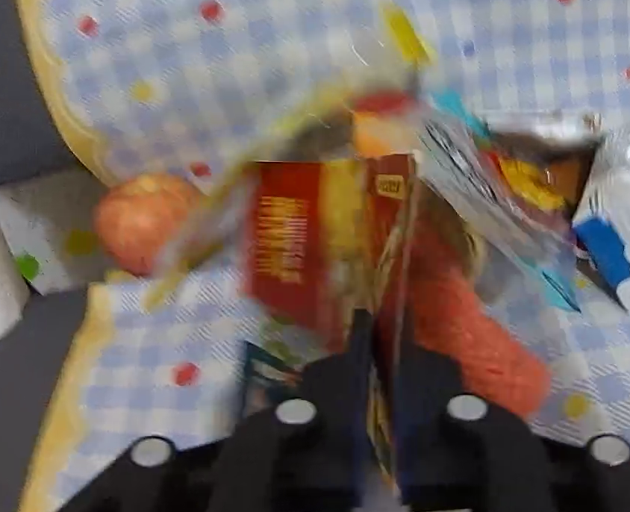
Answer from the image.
depth order the point at column 520, row 402 vs the point at column 136, row 33 - farther - The point at column 136, row 33.
depth order the point at column 587, row 213 vs the point at column 125, row 39 - farther - The point at column 125, row 39.
depth order the point at column 448, row 451 vs the point at column 209, row 394 - farther - The point at column 209, row 394.
